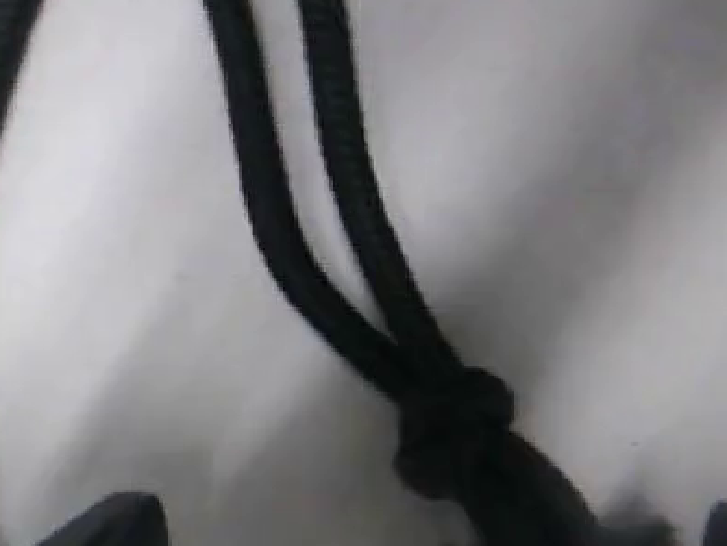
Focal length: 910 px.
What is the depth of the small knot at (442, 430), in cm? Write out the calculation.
Real size: about 2.3 cm
Endpoints: (402, 478), (490, 374)
Size in pixels = sqrt((490 - 402)^2 + (478 - 374)^2) = 136 px
Depth = focal length * real size / size in pixels = 910 * 2.3 / 136 = 15.4 cm
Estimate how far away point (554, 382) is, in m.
0.158
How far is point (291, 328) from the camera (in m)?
0.153
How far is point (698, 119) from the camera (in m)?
0.159
